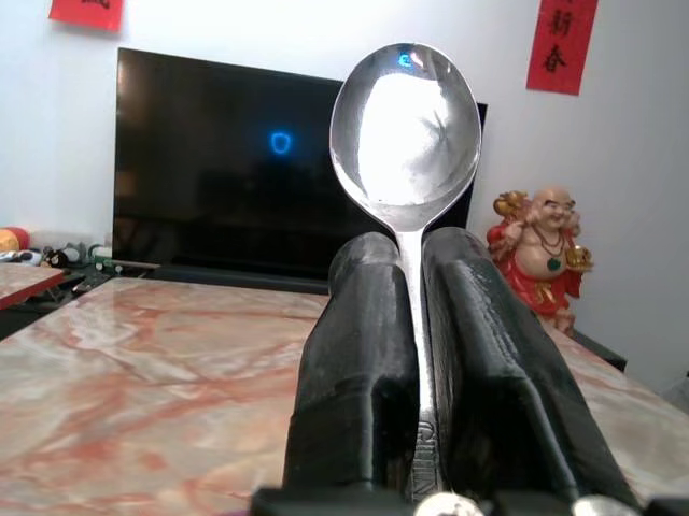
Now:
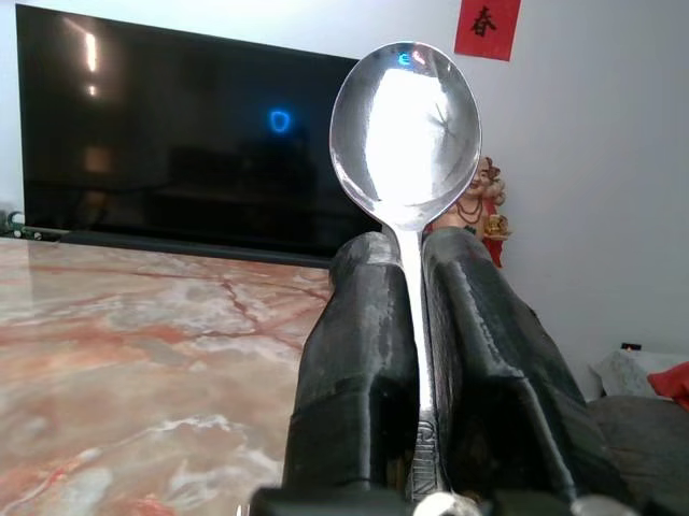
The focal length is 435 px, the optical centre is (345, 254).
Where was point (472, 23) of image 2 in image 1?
[543, 60]
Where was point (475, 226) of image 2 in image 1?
[558, 258]
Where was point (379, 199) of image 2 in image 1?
moved
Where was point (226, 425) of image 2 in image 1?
hidden
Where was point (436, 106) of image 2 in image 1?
moved
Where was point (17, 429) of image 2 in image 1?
hidden
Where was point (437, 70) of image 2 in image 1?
moved
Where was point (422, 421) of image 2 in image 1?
on the gripper
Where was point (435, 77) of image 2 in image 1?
moved
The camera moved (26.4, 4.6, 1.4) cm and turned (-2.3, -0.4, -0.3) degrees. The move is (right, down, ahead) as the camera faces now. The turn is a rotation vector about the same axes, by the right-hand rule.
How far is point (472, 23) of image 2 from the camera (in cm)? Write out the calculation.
Same point in image 1: (543, 60)
Lens distortion: small
Without the rotation = (543, 60) rotated by (2.3, 0.4, 0.3) degrees = (552, 39)
Shift in x = 552 - 472 = 80 px
Pixels from centre = 552 - 345 = 207 px
Depth = (focal length × move right - pixels from centre × move ahead) / shift = (435 × 26.4 - 207 × 1.4) / 80 = (11484 - 289.8) / 80 = 11194.2 / 80 = 139.9 cm
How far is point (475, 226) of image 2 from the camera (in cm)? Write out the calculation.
Same point in image 1: (558, 258)
Lens distortion: small
Without the rotation = (558, 258) rotated by (2.3, 0.4, 0.3) degrees = (562, 242)
Shift in x = 562 - 475 = 87 px
Pixels from centre = 562 - 345 = 217 px
Depth = (focal length × move right - pixels from centre × move ahead) / shift = (435 × 26.4 - 217 × 1.4) / 87 = (11484 - 303.8) / 87 = 11180.2 / 87 = 128.5 cm
